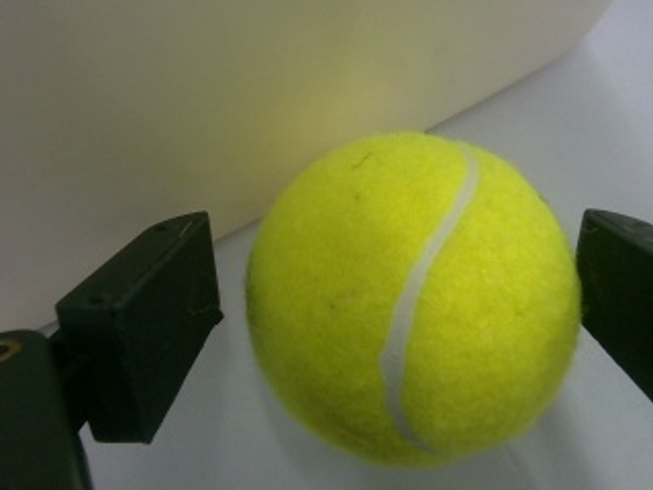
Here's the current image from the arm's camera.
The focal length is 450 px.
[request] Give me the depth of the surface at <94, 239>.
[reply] About 10.0 centimetres.
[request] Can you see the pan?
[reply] nope
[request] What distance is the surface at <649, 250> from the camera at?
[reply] 7.2 centimetres from the camera.
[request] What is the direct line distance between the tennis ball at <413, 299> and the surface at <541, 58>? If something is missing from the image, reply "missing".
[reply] 11.4 centimetres
